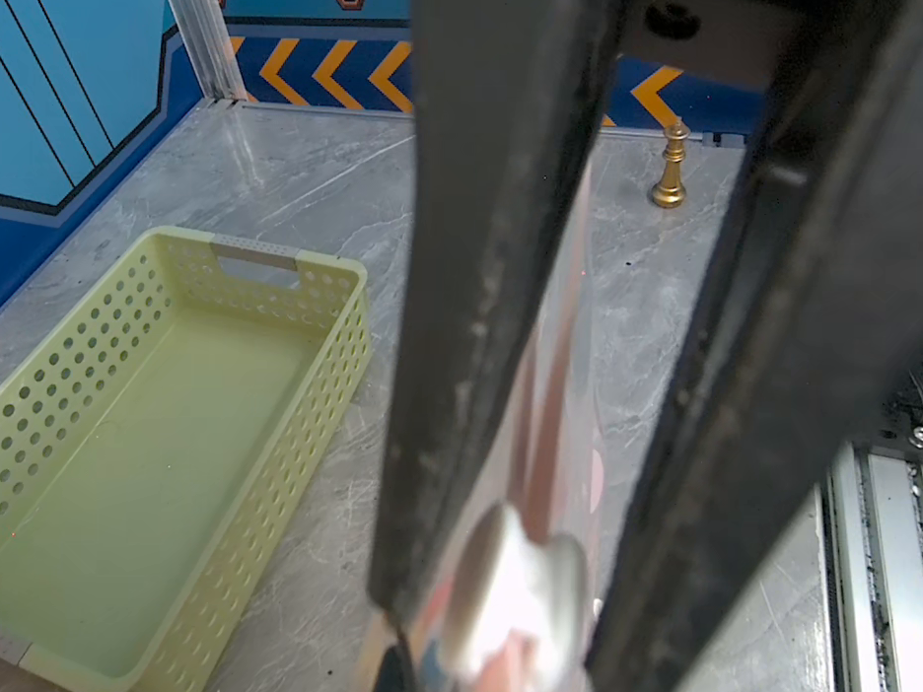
From the image, the width of the pale green perforated basket at pixel (85, 529) is estimated at 22 centimeters.
The pale green perforated basket at pixel (85, 529) has a depth from the camera of 47 centimeters.
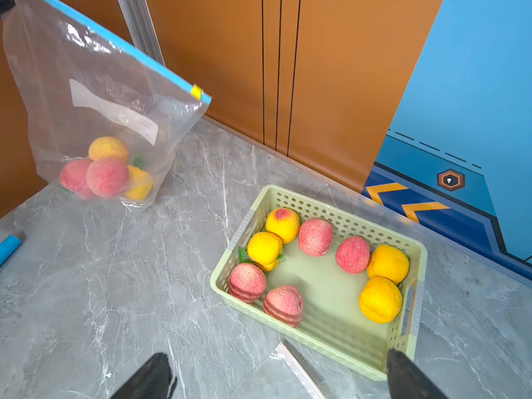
From the image, the width of the pale green basket at pixel (335, 330) is estimated at 30 centimeters.
The pale green basket at pixel (335, 330) has a depth from the camera of 44 centimeters.
